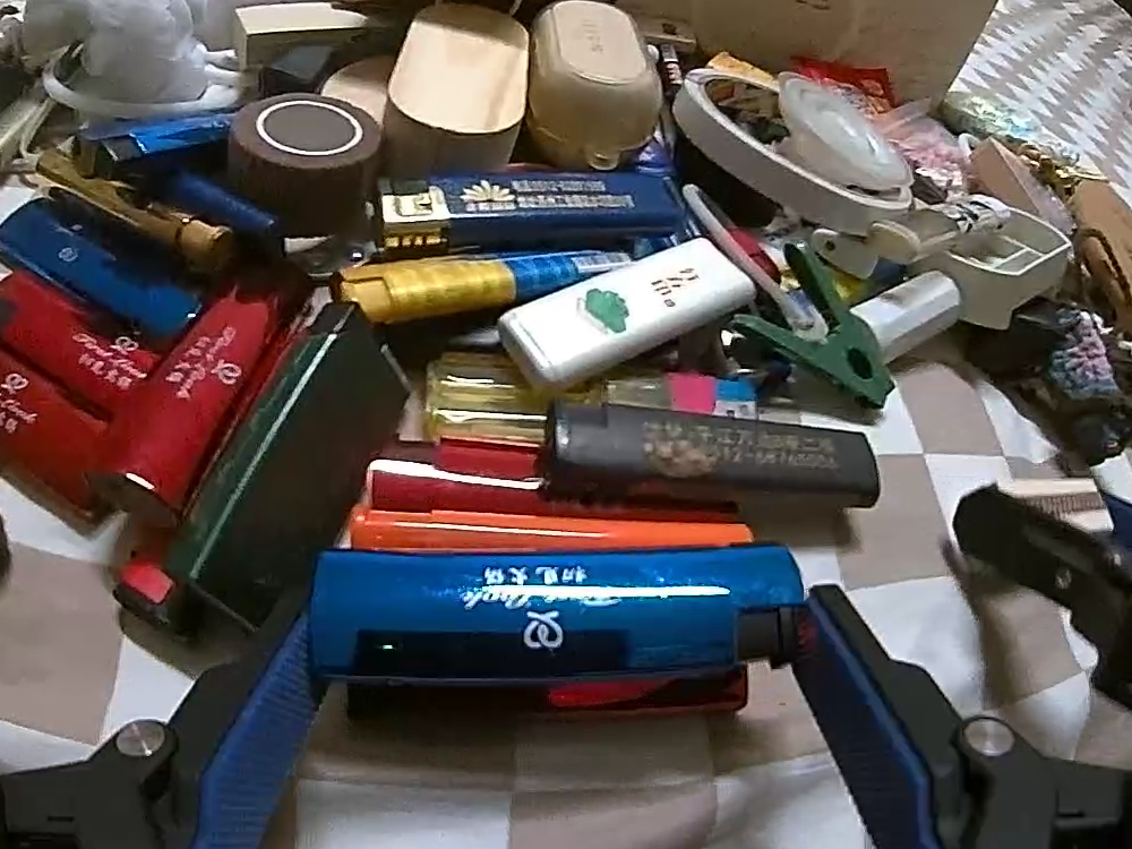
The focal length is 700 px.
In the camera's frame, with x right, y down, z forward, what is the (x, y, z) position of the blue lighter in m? (-0.001, 0.031, 0.104)
